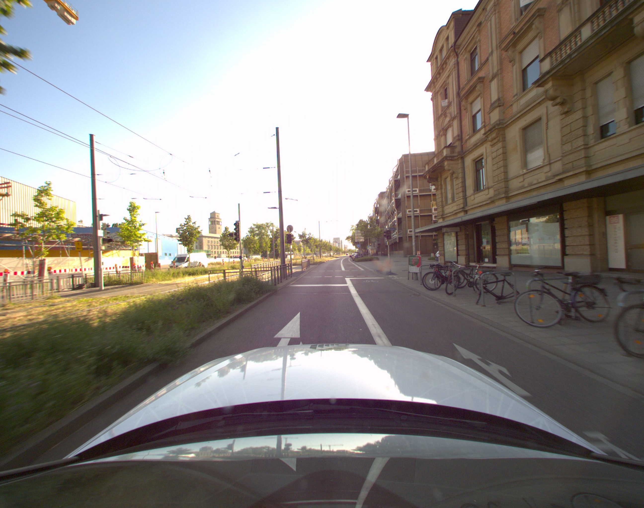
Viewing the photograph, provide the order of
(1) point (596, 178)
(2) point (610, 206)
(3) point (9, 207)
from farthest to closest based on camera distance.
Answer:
(3) point (9, 207), (2) point (610, 206), (1) point (596, 178)

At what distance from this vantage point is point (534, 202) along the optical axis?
9952 mm

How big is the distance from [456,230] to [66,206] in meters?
84.1

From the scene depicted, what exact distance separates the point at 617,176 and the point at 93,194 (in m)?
25.3

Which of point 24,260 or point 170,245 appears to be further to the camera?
point 170,245

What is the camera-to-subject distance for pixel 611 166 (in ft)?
29.1

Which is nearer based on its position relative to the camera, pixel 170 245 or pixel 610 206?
pixel 610 206

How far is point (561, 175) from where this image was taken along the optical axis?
10320 mm

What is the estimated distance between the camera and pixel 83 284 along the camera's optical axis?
48.5 ft

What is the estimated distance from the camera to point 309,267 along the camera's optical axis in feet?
84.3

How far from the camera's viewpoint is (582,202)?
967 cm

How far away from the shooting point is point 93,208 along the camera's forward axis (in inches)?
613

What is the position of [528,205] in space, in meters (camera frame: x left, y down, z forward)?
(-9.20, -2.12, 10.97)

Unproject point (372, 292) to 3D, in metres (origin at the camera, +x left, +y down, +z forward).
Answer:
(-1.75, 1.52, 9.28)

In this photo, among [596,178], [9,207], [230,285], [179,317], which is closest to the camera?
[179,317]

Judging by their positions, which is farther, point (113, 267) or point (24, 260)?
point (113, 267)

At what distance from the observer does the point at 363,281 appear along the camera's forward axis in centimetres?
1245

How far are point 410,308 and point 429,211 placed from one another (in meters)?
47.3

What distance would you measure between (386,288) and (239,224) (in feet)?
28.5

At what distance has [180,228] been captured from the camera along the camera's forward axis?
24.7 metres

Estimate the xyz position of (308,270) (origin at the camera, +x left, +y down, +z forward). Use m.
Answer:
(1.58, 1.59, 21.64)

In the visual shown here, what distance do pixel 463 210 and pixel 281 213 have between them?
1333 centimetres

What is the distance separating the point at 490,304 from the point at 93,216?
21.7m
